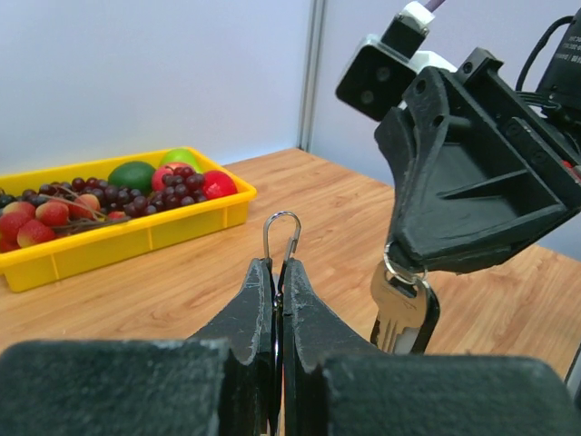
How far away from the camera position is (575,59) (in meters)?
0.228

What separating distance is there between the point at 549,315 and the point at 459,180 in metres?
0.465

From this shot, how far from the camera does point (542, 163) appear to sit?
17.7 centimetres

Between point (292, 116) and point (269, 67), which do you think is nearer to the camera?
point (269, 67)

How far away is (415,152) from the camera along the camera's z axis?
201 mm

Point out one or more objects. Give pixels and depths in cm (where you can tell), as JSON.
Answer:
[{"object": "black-headed key", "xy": [404, 309], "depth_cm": 13.9}, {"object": "silver wire keyring", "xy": [281, 232]}]

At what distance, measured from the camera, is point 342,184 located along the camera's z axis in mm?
853

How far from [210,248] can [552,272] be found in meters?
0.535

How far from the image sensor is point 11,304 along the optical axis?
449 millimetres

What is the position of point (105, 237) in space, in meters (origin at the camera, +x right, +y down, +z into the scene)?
(-0.237, 0.025, 0.495)

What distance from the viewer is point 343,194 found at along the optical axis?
80.3 centimetres

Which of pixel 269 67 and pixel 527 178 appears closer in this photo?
pixel 527 178

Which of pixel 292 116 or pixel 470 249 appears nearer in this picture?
pixel 470 249

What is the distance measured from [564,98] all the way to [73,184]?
642 mm

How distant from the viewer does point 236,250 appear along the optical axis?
59.3 centimetres

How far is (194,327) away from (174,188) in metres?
0.233

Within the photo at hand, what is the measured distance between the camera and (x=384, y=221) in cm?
72.2

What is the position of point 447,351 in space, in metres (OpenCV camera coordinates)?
(0.180, 0.154, 0.452)
